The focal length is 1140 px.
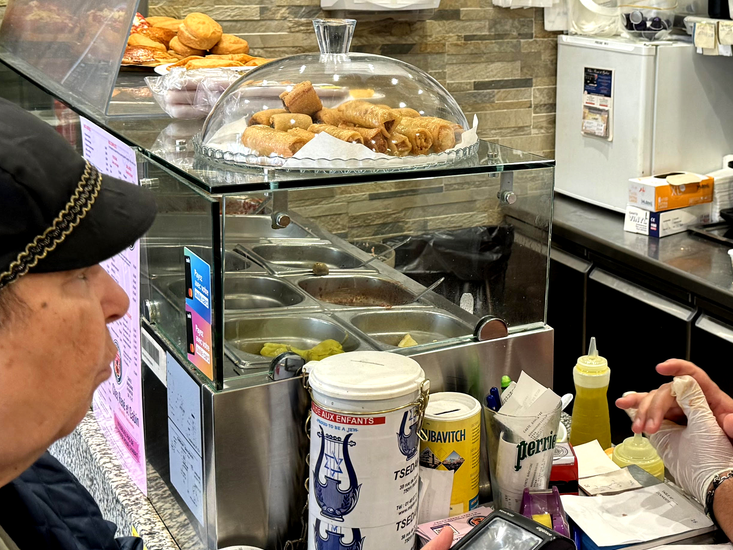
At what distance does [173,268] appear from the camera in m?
1.88

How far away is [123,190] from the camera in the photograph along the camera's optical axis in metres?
1.07

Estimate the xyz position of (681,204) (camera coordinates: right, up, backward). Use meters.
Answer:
(1.07, 0.24, -3.81)

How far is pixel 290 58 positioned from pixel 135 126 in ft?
1.00

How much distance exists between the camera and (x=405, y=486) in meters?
1.59

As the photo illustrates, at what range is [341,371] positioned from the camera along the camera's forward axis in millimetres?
1579

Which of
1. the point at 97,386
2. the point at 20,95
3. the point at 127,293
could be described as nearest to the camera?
the point at 97,386

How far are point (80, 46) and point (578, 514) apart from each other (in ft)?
4.76

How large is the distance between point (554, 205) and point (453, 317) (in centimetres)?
181

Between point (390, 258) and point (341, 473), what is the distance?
0.50 meters

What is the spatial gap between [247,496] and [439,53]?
2821mm

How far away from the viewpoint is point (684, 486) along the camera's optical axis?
5.68 feet

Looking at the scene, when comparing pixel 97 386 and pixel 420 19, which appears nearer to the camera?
pixel 97 386

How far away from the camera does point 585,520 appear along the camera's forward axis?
1.67 meters

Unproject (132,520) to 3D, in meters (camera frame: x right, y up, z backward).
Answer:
(-0.36, -0.38, -1.96)

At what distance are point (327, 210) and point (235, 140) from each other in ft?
0.59

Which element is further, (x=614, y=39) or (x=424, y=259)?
(x=614, y=39)

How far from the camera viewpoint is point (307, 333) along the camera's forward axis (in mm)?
1916

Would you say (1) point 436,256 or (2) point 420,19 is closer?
(1) point 436,256

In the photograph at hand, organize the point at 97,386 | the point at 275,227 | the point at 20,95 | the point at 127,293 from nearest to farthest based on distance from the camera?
the point at 97,386
the point at 127,293
the point at 275,227
the point at 20,95

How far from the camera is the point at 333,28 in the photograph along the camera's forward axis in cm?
217

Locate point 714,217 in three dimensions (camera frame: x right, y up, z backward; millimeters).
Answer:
(1211, 195, -3868)

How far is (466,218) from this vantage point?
183cm
